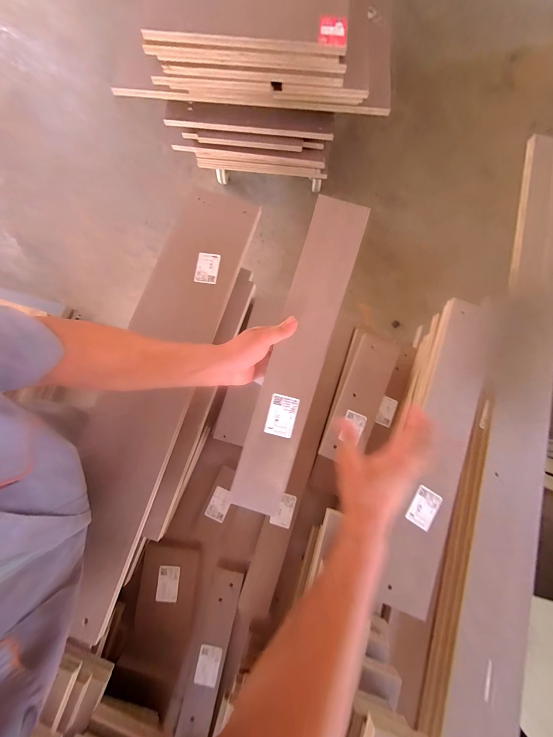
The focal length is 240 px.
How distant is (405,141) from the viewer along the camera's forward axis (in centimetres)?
148.8

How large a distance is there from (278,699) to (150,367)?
0.343 m

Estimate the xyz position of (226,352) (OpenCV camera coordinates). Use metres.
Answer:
(-0.068, -0.022, 0.333)

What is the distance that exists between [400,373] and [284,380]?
0.307m

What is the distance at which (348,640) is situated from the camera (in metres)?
0.215

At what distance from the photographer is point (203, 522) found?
1.639 feet

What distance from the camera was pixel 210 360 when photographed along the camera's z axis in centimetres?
33.2

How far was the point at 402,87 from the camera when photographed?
4.855ft

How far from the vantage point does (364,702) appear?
0.341 meters

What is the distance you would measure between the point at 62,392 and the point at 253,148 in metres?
1.232

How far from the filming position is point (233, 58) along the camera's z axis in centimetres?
79.7

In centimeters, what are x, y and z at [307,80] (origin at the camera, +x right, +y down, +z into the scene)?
(10.2, -95.2, 80.3)

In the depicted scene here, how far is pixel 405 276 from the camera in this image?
1509 millimetres

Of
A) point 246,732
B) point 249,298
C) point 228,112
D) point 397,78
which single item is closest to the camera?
point 246,732

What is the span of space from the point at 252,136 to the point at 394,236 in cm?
99.8

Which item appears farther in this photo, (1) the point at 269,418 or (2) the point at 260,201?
(2) the point at 260,201

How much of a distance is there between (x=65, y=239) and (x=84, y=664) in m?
2.084

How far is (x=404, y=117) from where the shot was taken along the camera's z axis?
4.867ft

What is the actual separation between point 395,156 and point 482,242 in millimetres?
746

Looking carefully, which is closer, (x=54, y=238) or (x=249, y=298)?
(x=249, y=298)

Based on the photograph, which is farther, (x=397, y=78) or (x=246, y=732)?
(x=397, y=78)

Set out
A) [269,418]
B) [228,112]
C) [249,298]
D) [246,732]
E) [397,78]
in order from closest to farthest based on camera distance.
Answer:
[246,732] → [269,418] → [249,298] → [228,112] → [397,78]

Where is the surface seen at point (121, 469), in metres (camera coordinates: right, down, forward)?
(-0.301, 0.197, 0.472)
